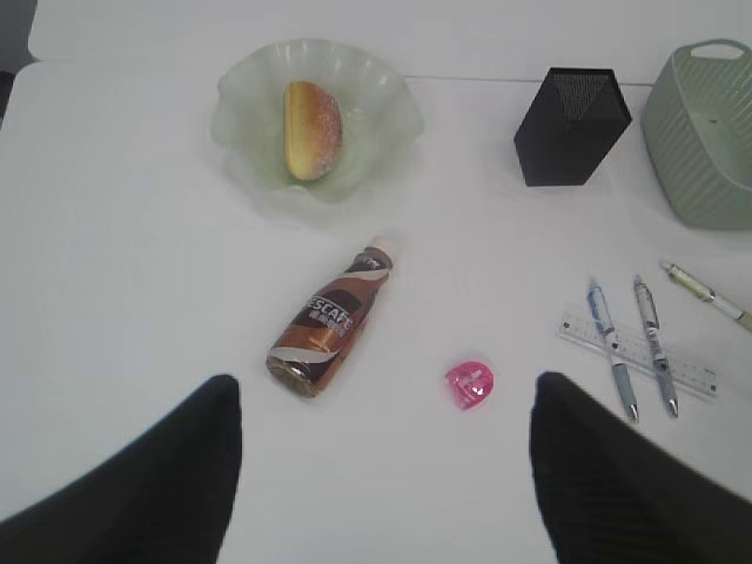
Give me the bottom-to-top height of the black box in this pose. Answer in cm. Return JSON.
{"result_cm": 10.7}

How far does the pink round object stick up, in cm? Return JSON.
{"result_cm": 1.8}

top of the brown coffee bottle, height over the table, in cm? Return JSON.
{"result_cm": 5.7}

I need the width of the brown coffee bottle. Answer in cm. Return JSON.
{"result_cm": 5.2}

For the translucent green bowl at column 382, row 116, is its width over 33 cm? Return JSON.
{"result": false}

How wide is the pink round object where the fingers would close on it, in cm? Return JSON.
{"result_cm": 4.1}

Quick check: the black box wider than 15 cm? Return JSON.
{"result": false}

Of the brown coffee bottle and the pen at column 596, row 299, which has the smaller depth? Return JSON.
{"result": "brown coffee bottle"}

